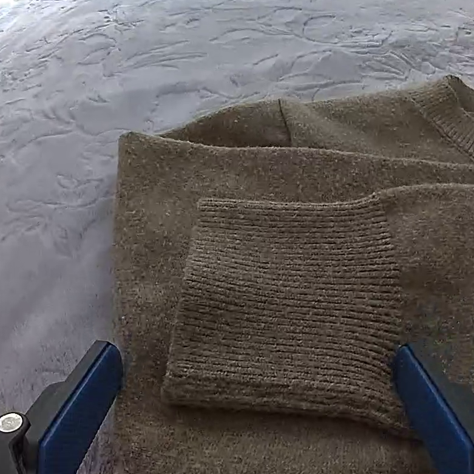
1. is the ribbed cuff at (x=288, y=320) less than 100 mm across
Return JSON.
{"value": true}
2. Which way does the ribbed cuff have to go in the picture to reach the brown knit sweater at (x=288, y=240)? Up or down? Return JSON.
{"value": "up"}
